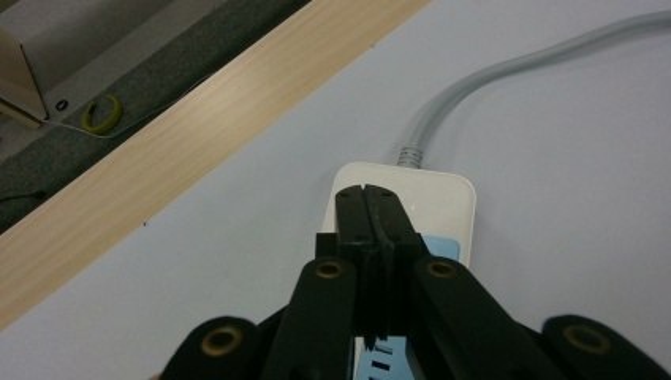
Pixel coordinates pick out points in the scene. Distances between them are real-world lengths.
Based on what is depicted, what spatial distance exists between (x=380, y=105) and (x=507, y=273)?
0.13m

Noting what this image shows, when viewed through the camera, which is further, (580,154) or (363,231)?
(580,154)

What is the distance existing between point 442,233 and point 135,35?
168.9cm

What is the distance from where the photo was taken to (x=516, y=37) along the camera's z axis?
23.6 centimetres

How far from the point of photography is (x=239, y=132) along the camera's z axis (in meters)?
0.28

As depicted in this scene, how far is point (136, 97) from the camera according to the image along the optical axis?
1279mm

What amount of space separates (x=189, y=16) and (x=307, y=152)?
4.885 ft

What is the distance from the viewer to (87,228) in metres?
0.27

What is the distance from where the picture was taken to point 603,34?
21.9 cm

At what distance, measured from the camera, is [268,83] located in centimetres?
29.1

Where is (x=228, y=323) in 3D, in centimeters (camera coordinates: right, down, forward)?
(-1.9, 2.4, 6.1)

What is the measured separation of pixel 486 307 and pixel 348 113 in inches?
7.46

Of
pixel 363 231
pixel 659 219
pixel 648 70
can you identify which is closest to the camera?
pixel 363 231

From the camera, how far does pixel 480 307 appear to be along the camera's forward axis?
60mm

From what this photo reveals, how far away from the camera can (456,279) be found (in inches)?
2.72

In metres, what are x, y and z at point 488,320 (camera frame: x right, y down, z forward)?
(0.026, 0.022, 0.057)

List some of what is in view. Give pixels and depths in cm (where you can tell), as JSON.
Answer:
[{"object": "power strip", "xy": [443, 197], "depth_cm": 16.7}, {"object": "yellow ring", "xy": [102, 116]}]

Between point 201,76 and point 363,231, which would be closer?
point 363,231
